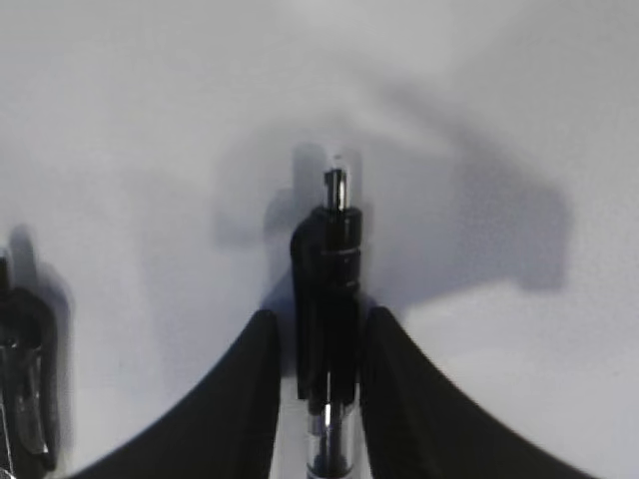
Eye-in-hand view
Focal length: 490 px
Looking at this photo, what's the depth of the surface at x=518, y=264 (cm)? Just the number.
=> 11.7
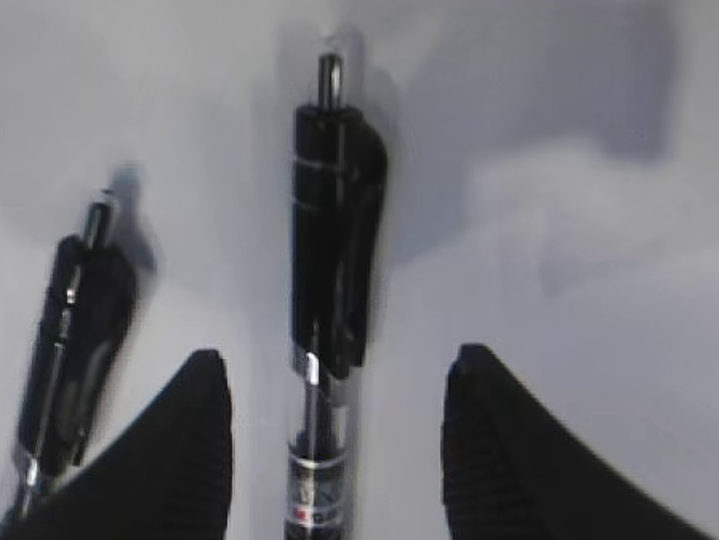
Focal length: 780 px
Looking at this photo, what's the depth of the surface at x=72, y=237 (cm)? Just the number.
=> 14.5
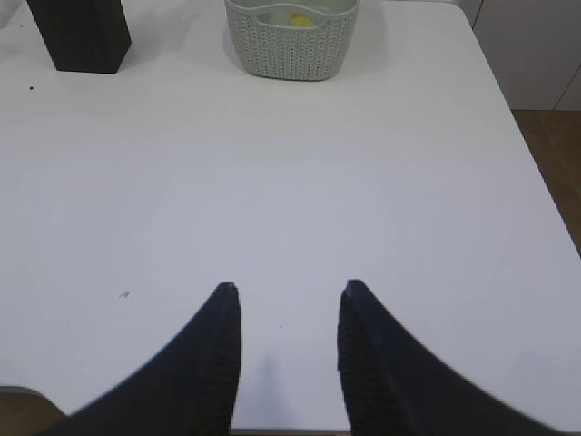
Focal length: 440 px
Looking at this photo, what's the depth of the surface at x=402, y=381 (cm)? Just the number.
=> 7.2
